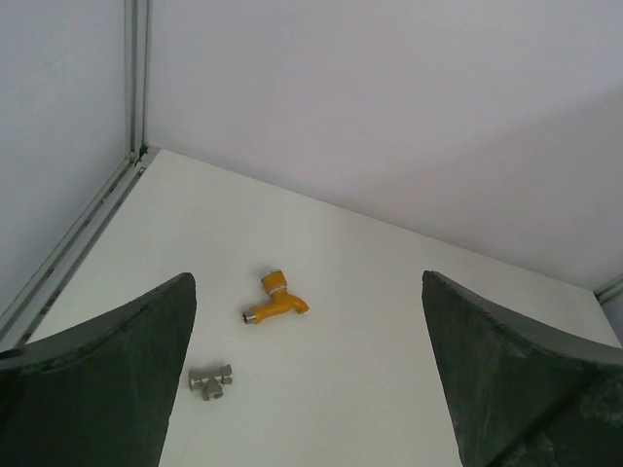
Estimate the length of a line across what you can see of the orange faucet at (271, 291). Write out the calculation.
Real size: about 6.6 cm
Opposite edges: (267, 274), (276, 314)
Size in the image = sqrt((276 - 267)^2 + (314 - 274)^2) = 41 px
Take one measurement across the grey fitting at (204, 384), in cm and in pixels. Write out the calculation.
Real size: about 5.4 cm
Opposite edges: (189, 386), (231, 381)
Size in the image = sqrt((231 - 189)^2 + (386 - 381)^2) = 42 px
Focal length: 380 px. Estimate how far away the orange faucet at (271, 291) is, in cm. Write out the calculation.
Distance = focal length * real size / size in the image = 380 * 6.6 / 41 = 61.2 cm
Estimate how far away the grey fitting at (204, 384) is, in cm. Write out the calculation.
Distance = focal length * real size / size in the image = 380 * 5.4 / 42 = 48.9 cm
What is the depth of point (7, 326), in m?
0.48
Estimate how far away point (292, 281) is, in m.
0.66
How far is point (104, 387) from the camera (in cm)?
8.3
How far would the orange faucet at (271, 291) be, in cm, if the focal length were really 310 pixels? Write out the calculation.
Distance = focal length * real size / size in the image = 310 * 6.6 / 41 = 49.9 cm
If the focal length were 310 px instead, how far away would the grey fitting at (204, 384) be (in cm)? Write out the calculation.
Distance = focal length * real size / size in the image = 310 * 5.4 / 42 = 39.9 cm
